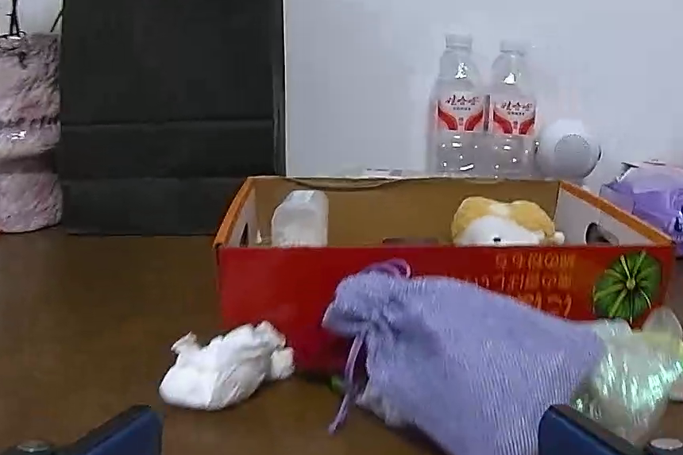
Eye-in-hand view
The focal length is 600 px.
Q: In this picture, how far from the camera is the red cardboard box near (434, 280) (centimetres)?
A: ~30.6 cm.
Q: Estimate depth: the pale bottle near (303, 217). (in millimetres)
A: ~491 mm.
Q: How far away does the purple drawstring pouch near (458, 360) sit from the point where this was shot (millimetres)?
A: ~268 mm.
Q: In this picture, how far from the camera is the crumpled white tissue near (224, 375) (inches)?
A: ~12.1 in.
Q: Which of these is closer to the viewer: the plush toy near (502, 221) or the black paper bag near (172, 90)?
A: The plush toy.
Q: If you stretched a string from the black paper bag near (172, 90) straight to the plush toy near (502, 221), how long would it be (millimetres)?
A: ~366 mm.
